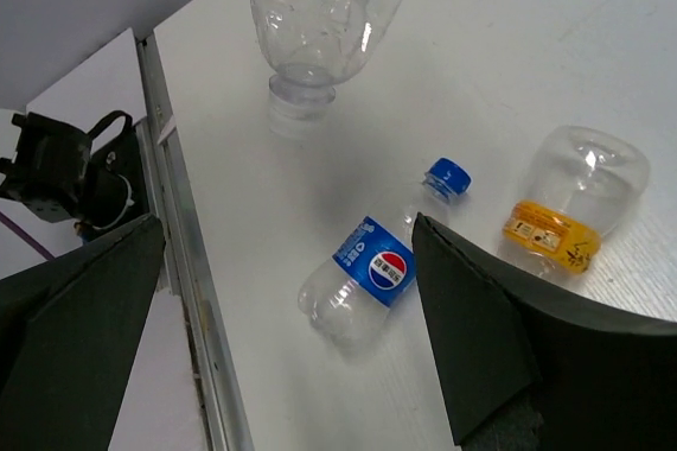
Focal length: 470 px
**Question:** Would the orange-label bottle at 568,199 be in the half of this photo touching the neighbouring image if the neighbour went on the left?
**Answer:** no

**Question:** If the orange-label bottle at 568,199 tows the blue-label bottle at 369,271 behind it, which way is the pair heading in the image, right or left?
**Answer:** right

